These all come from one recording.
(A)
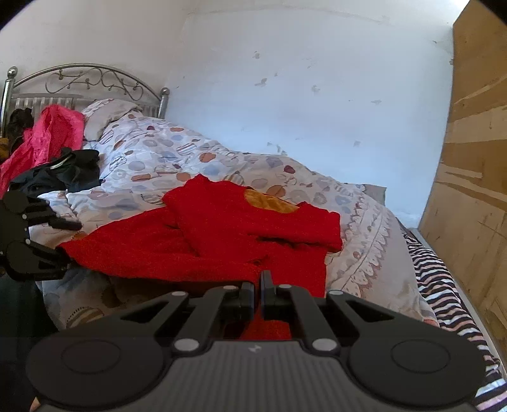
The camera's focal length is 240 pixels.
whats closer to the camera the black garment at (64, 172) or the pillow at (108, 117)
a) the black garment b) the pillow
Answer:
a
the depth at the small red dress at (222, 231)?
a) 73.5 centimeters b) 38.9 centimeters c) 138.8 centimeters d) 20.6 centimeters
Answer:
b
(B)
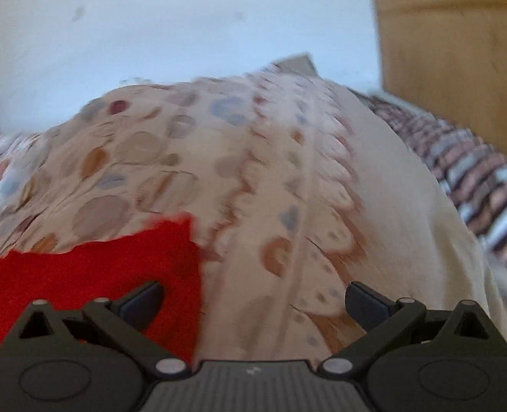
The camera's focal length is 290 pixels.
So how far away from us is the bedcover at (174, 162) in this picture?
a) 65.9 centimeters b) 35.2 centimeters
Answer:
b
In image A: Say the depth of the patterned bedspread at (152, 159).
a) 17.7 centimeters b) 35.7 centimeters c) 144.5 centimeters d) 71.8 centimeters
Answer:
d
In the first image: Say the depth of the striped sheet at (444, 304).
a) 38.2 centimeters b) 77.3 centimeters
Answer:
a
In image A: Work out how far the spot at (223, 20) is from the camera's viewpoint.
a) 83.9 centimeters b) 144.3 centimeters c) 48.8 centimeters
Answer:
b
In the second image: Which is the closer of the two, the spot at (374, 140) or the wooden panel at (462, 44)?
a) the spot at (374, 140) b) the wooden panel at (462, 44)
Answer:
a
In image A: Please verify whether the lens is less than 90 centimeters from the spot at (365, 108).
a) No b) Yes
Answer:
a
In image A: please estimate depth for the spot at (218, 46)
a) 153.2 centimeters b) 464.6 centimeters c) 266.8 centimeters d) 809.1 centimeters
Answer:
a
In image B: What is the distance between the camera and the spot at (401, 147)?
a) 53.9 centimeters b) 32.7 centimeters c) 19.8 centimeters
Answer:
b
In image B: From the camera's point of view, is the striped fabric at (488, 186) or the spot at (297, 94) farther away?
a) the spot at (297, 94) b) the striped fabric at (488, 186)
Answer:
a
